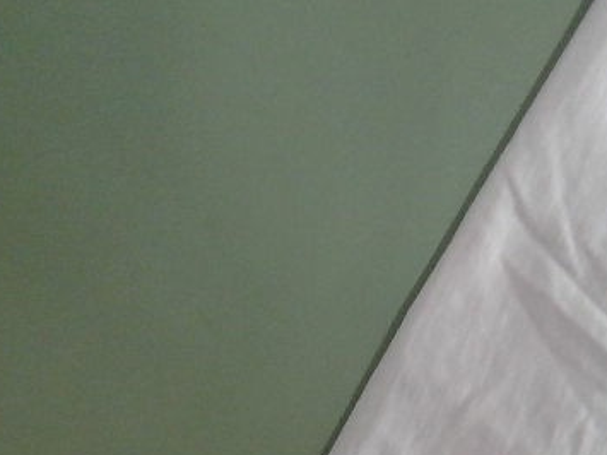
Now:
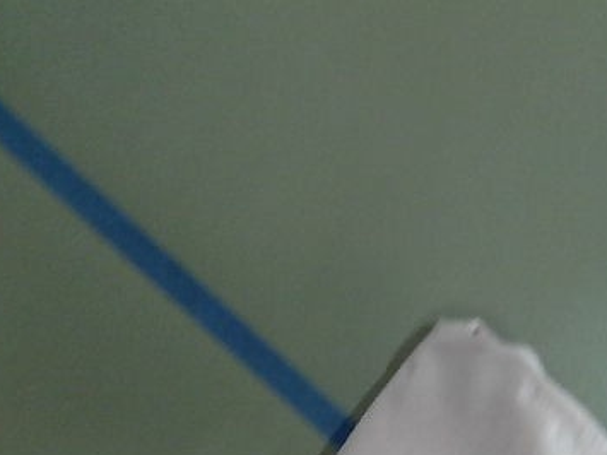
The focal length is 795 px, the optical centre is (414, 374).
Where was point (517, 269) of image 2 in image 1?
out of view
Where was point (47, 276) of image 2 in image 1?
out of view
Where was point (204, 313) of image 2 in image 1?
out of view
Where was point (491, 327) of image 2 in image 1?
out of view
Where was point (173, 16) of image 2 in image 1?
out of view
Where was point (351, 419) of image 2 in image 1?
out of view
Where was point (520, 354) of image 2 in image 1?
out of view
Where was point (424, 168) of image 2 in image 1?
out of view
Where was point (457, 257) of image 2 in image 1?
out of view
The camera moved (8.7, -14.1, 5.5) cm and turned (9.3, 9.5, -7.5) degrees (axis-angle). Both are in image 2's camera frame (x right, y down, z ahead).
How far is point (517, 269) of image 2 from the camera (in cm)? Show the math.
Same point in image 1: out of view, so can't triangulate
Estimated depth: about 28.8 cm
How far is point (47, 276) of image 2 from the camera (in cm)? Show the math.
Same point in image 1: out of view, so can't triangulate
Estimated depth: about 23.4 cm
